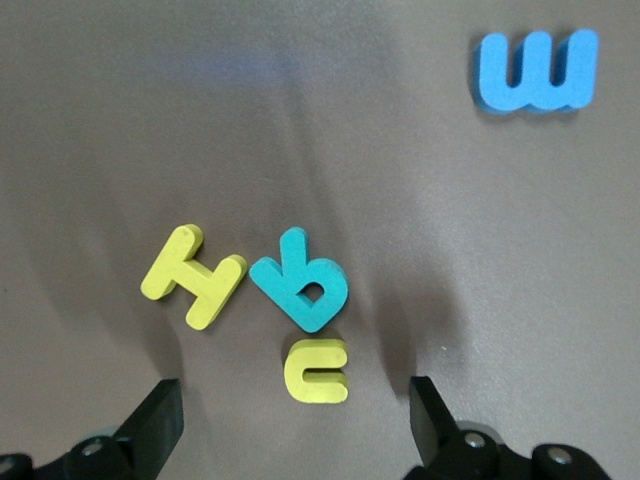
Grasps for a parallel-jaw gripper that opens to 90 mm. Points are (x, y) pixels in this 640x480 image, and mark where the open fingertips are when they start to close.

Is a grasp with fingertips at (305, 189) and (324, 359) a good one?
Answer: No

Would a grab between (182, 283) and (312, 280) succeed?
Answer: No

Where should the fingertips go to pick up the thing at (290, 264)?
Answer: [[134, 269], [362, 295]]

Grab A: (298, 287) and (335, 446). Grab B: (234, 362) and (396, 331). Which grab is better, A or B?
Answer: B

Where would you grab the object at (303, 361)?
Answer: [[260, 366], [374, 368]]

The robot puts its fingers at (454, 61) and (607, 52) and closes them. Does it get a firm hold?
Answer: Yes

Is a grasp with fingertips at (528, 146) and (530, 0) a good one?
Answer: Yes

